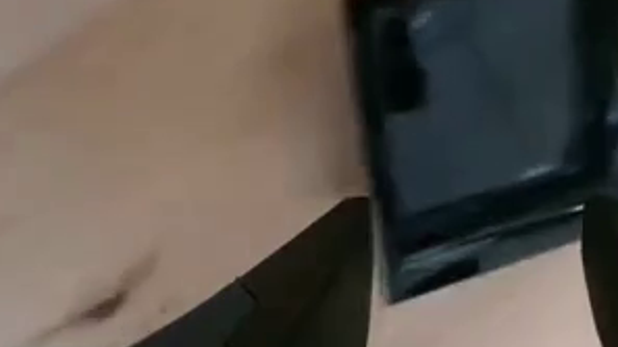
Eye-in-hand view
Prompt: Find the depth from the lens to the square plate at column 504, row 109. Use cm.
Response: Roughly 13.0 centimeters from the viewpoint.

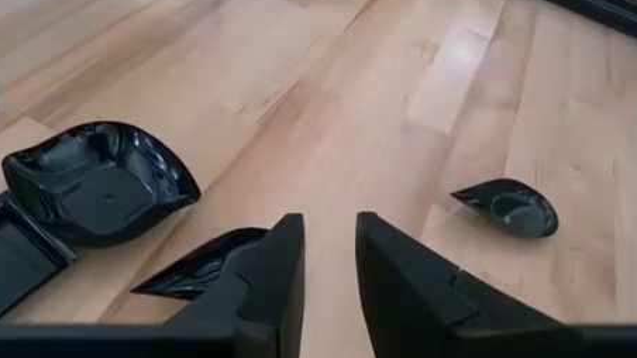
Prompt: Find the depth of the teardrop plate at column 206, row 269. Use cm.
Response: Roughly 25.2 centimeters from the viewpoint.

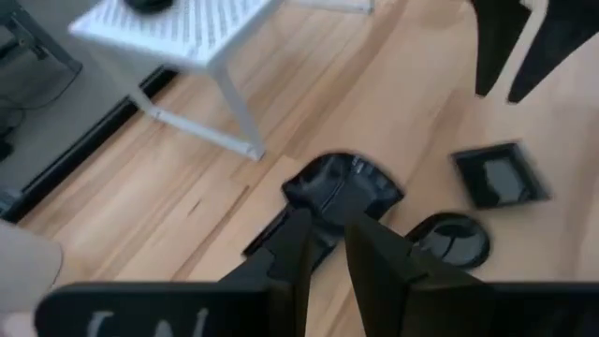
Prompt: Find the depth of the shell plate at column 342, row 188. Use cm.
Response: Roughly 28.7 centimeters from the viewpoint.

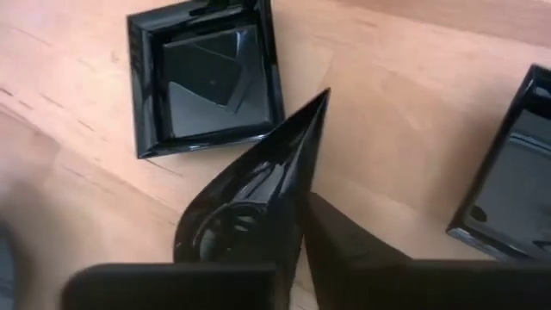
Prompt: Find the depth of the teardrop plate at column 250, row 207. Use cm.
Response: Roughly 10.5 centimeters from the viewpoint.

